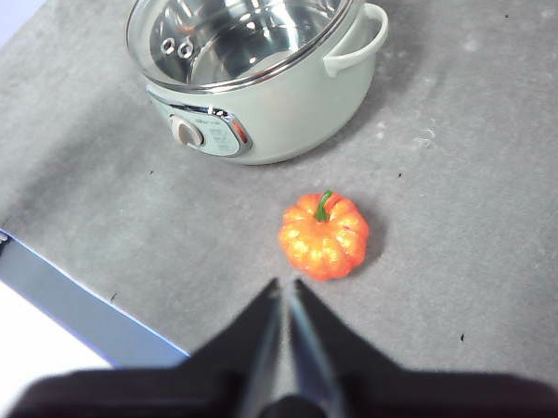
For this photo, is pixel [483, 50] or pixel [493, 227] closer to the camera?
Pixel [493, 227]
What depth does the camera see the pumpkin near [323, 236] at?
14.4 inches
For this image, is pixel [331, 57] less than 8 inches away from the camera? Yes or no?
No
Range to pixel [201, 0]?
19.4 inches
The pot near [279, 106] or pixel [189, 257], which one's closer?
The pot near [279, 106]
